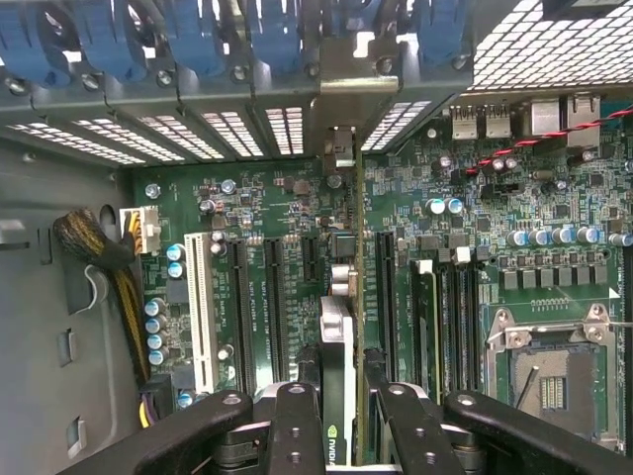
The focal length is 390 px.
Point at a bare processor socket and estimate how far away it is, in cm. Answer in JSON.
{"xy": [549, 381], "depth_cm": 22.5}
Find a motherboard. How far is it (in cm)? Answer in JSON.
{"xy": [278, 248], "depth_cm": 21.4}
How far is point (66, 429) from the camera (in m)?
0.158
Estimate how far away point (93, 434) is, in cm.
17.6
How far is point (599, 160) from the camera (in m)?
0.221
